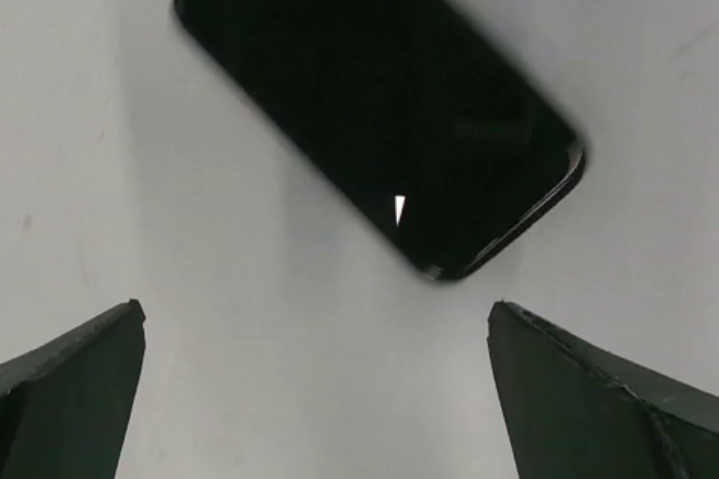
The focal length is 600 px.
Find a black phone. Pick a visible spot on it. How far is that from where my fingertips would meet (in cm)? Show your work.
Where the fingertips would meet: pixel (315, 312), depth: about 14.9 cm
Black phone: pixel (382, 136), depth: about 22.1 cm
Ahead = object depth - fingertip depth = 22.1 - 14.9 = 7.2 cm
Right of the fingertips: about 2.4 cm
Down from the fingertips: about -5.7 cm
Straight-line distance = sqrt(ahead^2 + right^2 + down^2) = sqrt(7.2^2 + 2.4^2 + (-5.7)^2) = 9.5 cm
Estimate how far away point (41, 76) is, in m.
0.26
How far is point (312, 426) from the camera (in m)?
0.26
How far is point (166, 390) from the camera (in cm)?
27.5
